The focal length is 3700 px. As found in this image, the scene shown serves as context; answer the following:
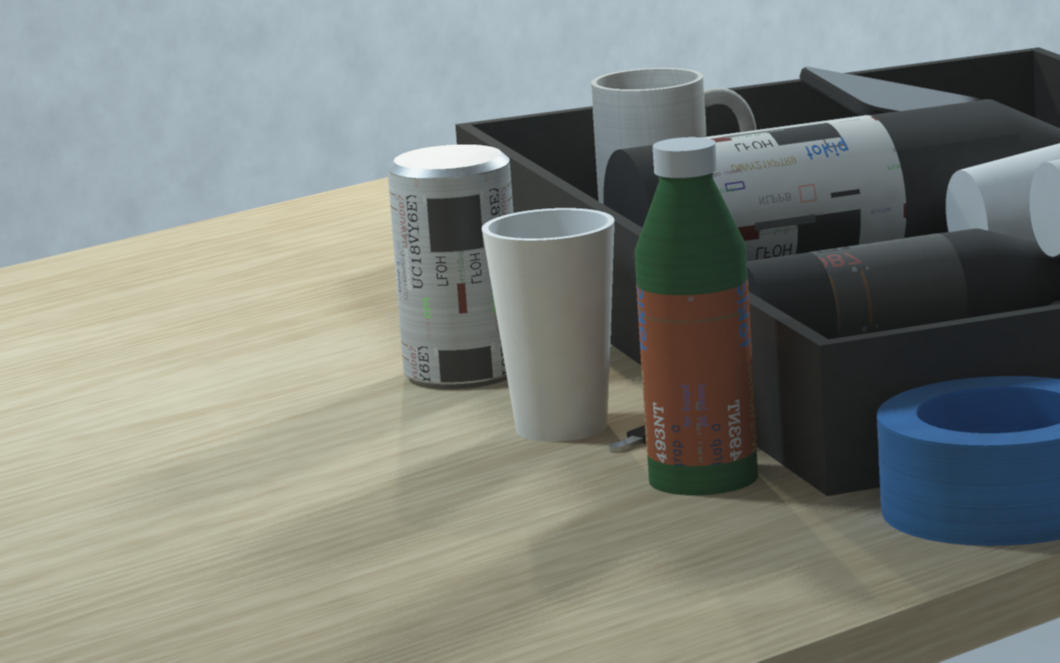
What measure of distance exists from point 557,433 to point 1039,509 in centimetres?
30.2

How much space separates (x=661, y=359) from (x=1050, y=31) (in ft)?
11.13

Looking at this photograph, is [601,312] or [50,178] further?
[50,178]

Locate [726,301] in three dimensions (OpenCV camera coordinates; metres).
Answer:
(0.094, -0.014, 1.766)

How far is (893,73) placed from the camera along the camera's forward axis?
2383mm

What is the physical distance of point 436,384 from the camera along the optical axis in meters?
2.00

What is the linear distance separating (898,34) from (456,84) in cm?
69.1

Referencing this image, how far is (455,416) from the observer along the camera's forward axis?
6.388ft

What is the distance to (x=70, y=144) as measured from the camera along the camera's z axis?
4.30 m

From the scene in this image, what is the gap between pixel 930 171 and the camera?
2142mm

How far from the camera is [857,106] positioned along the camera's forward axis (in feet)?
7.21

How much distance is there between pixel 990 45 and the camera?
16.483 ft

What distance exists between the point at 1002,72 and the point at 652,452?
2.286 ft

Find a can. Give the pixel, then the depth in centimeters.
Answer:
(448, 263), 197.5 centimeters

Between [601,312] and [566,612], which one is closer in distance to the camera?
[566,612]

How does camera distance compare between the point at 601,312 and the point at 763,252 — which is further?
the point at 763,252

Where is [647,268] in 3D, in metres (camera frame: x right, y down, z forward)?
(0.056, -0.030, 1.768)

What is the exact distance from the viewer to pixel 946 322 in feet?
5.83
